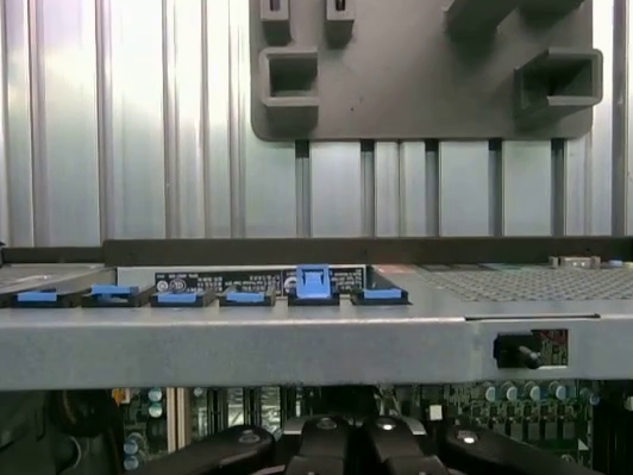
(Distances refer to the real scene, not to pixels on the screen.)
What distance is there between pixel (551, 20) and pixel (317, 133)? 159 mm
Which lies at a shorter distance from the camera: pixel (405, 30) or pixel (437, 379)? pixel (437, 379)
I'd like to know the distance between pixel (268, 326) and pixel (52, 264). 212 mm
